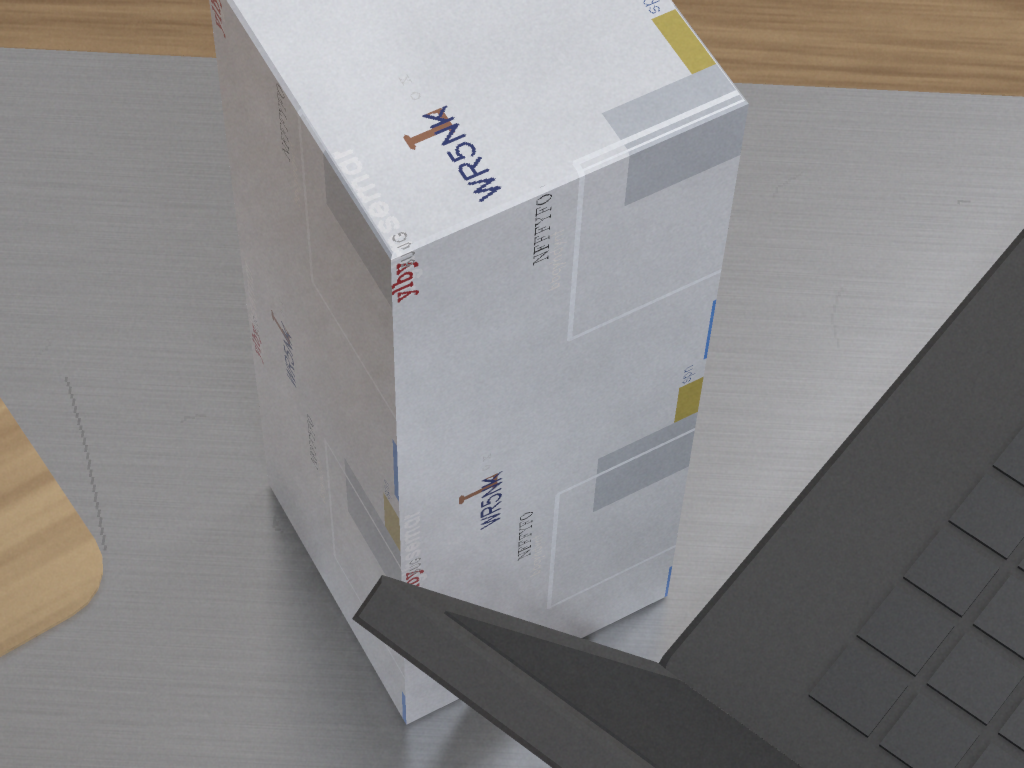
Query: Between the point at [329, 477] and the box at [479, 291], which is further from where the shot was taken? Format: JSON
Result: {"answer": "point at [329, 477]"}
Query: Which is nearest the camera out of the point at [883, 727] and the point at [259, 57]? Format: JSON
Result: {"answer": "point at [259, 57]"}
Query: Can you tell me which is farther away, the point at [372, 263] or the point at [11, 321]? Format: JSON
Result: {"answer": "point at [11, 321]"}
Query: Estimate the distance between the camera and the point at [694, 484]. I need it in cm. Format: JSON
Result: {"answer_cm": 60.3}
Query: Estimate the camera's range to the point at [747, 467]. I need it in cm. Format: JSON
Result: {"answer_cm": 60.5}
